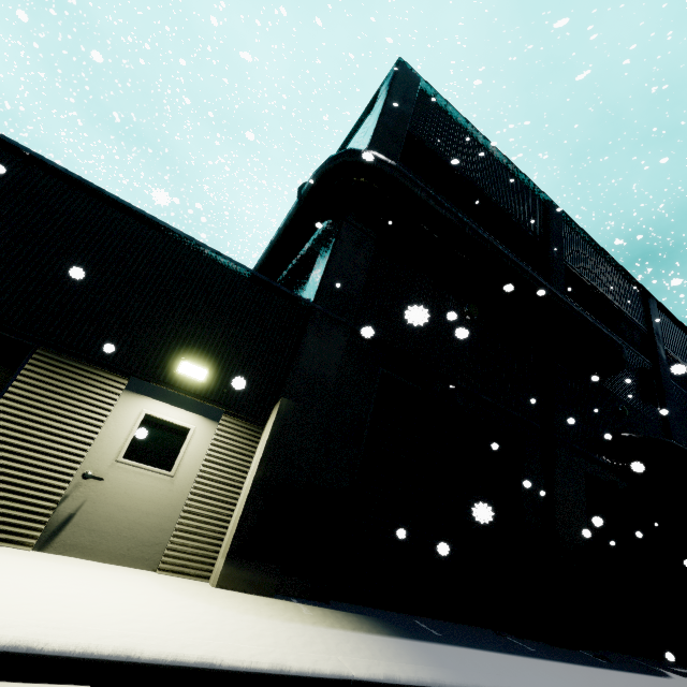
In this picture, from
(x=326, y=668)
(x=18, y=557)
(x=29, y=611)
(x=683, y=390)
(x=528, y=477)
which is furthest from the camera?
(x=683, y=390)

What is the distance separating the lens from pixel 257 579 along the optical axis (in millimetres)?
5168

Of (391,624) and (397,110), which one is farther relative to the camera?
(397,110)

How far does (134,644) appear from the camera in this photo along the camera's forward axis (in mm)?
2691

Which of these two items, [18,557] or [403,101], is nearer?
[18,557]

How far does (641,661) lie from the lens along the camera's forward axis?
9141mm

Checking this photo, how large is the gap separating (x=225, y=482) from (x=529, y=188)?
1541 cm

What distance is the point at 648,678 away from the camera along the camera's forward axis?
726cm

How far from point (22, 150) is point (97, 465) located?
480cm

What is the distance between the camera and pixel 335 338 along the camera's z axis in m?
7.06

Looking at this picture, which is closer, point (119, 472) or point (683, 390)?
point (119, 472)

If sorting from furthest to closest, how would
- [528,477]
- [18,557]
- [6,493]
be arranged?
1. [528,477]
2. [6,493]
3. [18,557]

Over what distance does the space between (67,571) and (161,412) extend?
2.13 metres

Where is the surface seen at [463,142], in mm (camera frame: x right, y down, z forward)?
(4323, -7269, 12406)

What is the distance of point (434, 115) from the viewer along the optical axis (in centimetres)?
1190

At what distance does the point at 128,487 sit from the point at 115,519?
40 centimetres

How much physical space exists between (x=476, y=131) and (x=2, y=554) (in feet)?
52.8

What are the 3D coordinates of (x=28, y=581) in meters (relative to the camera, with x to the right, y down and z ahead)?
(-3.09, 2.33, 3.37)

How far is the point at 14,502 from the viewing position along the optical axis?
4262mm

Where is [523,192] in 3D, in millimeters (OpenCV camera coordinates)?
(7189, -6030, 13734)

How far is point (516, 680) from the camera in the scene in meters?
4.52

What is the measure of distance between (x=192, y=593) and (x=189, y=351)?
11.2 ft

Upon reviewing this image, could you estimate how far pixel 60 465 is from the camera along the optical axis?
4570 millimetres
